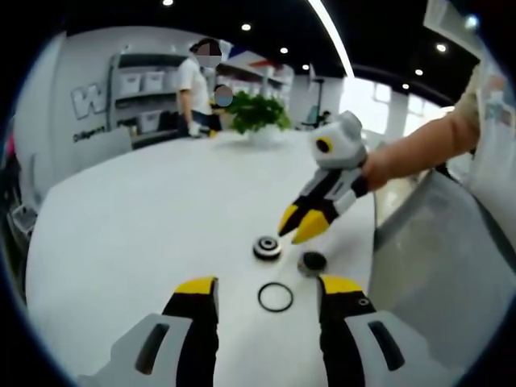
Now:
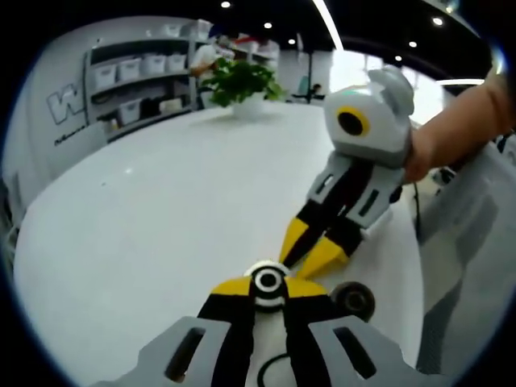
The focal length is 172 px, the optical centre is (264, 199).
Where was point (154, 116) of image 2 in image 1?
[172, 129]
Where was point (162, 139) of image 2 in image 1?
[189, 156]
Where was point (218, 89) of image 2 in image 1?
[236, 118]
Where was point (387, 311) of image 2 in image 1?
[340, 272]
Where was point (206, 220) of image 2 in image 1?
[233, 214]
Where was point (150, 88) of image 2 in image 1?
[170, 101]
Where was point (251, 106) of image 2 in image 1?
[264, 135]
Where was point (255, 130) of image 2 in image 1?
[266, 157]
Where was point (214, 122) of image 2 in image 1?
[232, 145]
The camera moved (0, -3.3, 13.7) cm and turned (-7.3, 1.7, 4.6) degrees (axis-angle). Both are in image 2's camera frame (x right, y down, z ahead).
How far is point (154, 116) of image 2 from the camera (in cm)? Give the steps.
Match in image 1: (172, 129)
Lens distortion: too large to triangulate
Depth by eye ~ 159.9 cm
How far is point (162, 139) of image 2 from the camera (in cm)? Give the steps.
Match in image 1: (189, 156)
Lens distortion: too large to triangulate
Depth by eye ~ 50.8 cm
